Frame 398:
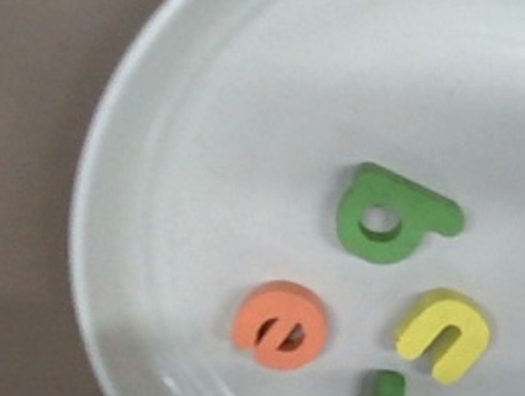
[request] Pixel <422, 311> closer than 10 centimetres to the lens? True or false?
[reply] False
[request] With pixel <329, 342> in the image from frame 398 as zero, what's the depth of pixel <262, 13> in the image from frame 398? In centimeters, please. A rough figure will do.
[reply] Roughly -3 centimetres
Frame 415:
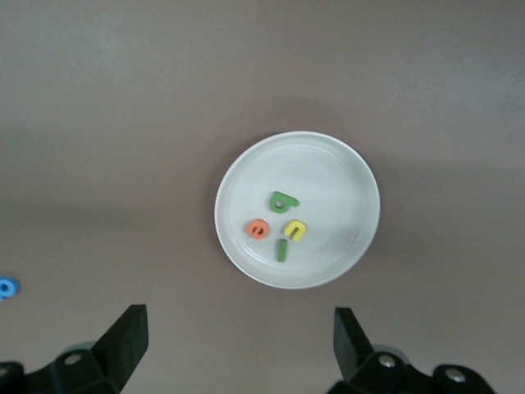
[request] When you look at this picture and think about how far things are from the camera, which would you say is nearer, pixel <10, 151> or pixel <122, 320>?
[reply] Pixel <122, 320>
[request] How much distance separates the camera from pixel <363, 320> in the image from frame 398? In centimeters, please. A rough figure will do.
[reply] Roughly 23 centimetres
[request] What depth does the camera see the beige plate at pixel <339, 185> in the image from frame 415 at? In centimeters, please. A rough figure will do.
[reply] Roughly 39 centimetres
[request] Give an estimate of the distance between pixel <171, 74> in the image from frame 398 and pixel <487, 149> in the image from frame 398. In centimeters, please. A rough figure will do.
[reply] Roughly 9 centimetres
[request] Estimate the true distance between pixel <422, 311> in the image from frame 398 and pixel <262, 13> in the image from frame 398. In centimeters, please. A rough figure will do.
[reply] Roughly 9 centimetres
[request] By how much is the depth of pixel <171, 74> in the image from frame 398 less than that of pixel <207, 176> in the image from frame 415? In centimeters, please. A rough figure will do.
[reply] 19 centimetres
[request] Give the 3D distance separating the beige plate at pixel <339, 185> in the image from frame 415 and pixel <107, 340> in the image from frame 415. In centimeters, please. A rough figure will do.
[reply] Roughly 32 centimetres
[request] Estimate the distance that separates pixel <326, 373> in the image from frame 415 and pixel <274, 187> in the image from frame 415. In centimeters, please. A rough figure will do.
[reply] Roughly 30 centimetres
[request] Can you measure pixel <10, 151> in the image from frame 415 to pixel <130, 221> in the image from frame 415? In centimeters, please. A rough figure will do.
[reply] Roughly 16 centimetres
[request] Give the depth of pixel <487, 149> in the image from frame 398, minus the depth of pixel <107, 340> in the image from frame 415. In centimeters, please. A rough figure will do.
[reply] 10 centimetres
